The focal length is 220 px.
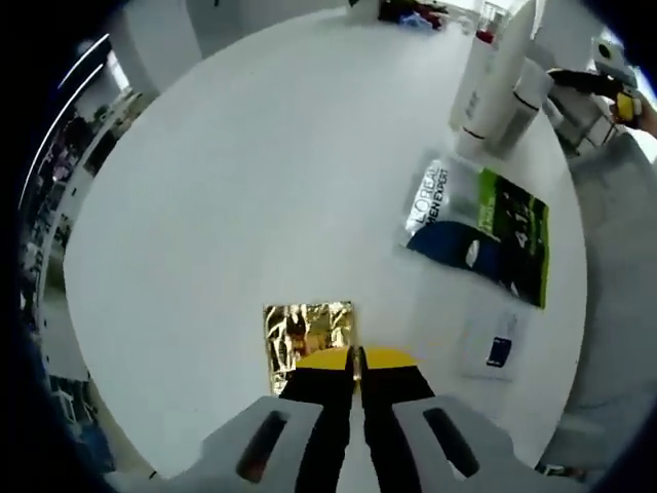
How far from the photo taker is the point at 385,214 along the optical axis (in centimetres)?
16.8

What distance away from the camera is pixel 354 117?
211mm

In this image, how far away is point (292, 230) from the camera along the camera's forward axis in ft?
0.55

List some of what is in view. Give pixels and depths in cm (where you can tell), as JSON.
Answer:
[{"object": "white round table", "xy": [246, 163], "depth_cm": 19.6}, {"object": "gold foil sachet", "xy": [304, 331], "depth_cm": 14.0}, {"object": "small clear sachet", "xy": [494, 347]}]

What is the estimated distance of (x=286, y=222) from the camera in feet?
0.56

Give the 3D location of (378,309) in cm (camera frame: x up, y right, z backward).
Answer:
(-3.9, 2.0, -14.5)

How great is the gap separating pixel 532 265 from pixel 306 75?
40.1 centimetres

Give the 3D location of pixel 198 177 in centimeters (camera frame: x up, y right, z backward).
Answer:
(8.8, -17.5, -19.7)

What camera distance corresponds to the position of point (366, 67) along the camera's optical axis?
266mm

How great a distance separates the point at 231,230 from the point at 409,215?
151mm

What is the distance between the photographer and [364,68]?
264 mm

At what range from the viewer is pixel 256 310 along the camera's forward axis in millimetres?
148

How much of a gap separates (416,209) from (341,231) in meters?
0.06

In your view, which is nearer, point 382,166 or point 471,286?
point 471,286

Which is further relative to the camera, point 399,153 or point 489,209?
point 399,153

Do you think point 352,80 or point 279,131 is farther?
point 352,80

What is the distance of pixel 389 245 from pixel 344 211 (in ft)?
0.15

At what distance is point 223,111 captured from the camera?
24.4 centimetres
